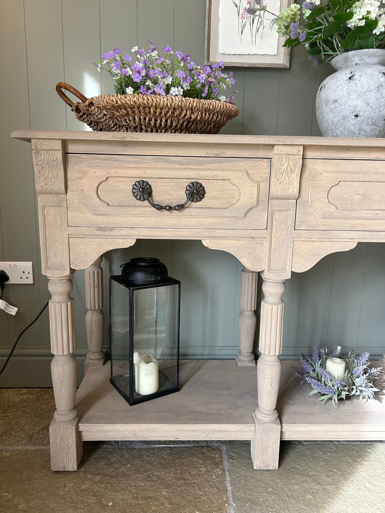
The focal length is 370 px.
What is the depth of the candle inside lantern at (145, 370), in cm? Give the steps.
Opposite edges: (145, 354), (147, 394)
Real size ≈ 12.2 cm
Apparent size = sqrt((147 - 145)^2 + (394 - 354)^2) = 40 px
Depth = focal length * real size / apparent size = 370 * 12.2 / 40 = 112.8 cm
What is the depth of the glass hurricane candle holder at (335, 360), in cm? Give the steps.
Opposite edges: (320, 355), (354, 355)
Real size ≈ 11.2 cm
Apparent size = 354 - 320 = 34 px
Depth = focal length * real size / apparent size = 370 * 11.2 / 34 = 121.9 cm
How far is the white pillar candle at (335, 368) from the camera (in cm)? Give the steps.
Opposite edges: (336, 358), (336, 379)
Real size ≈ 6.9 cm
Apparent size = 379 - 358 = 21 px
Depth = focal length * real size / apparent size = 370 * 6.9 / 21 = 121.6 cm
